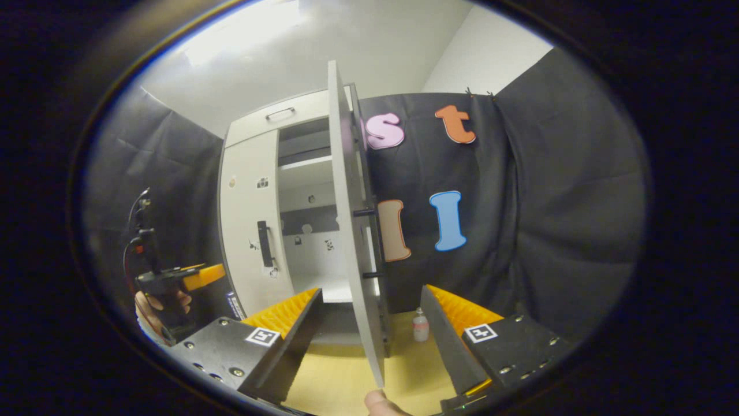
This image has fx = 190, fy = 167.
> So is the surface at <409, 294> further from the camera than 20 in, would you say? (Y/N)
Y
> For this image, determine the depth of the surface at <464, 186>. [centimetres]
About 79.2 cm from the camera.
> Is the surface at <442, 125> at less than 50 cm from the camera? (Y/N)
N
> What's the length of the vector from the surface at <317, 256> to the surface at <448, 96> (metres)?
Around 1.213 m.
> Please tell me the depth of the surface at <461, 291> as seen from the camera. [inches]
That's 31.5 in.
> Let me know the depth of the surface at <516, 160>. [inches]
That's 27.5 in.
